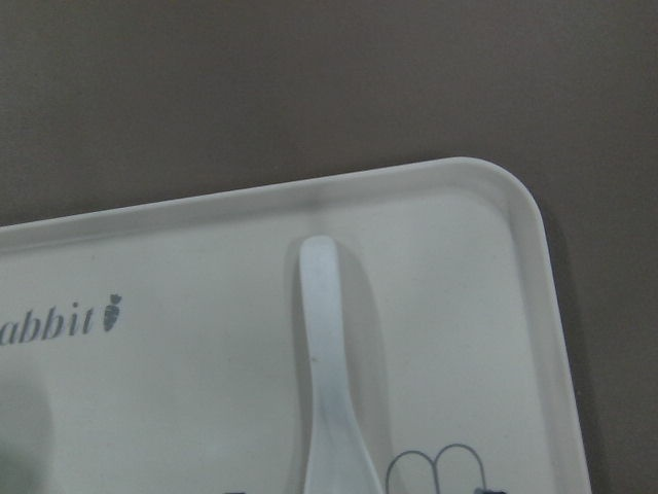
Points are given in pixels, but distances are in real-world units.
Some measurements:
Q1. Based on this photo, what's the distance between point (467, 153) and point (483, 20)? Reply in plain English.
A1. 0.064 m

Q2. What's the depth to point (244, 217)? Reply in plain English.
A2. About 0.219 m.

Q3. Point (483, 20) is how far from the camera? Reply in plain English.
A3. Around 0.222 m.

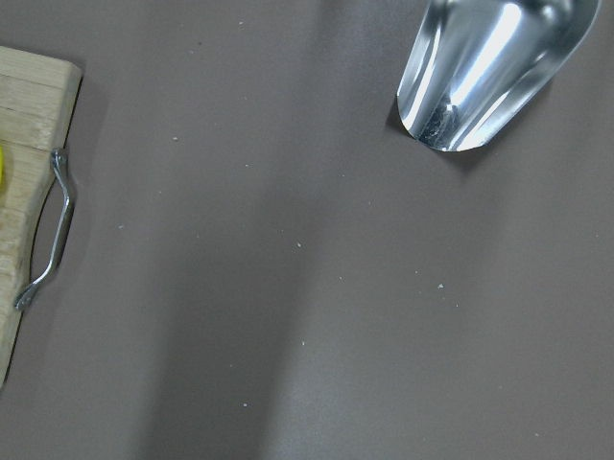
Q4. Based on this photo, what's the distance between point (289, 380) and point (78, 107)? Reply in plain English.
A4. 0.244 m

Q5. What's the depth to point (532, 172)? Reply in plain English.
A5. About 0.298 m.

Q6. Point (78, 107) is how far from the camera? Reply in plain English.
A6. Around 0.317 m.

